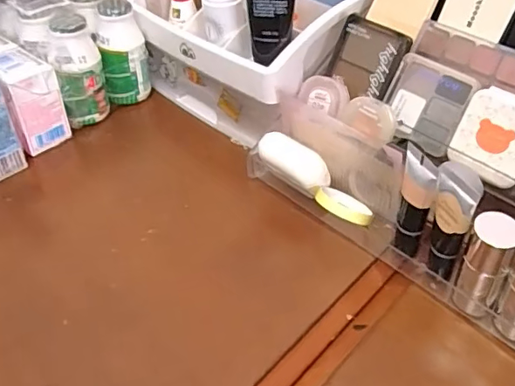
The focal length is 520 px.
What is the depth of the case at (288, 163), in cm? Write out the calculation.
Opposite edges: (260, 139), (330, 184)
Real span ≈ 6.3 cm
Span in pixels = √((330 − 260)² + (184 − 139)²) = 83 px
Depth = focal length × real span / span in pixels = 520 × 6.3 / 83 = 39.5 cm
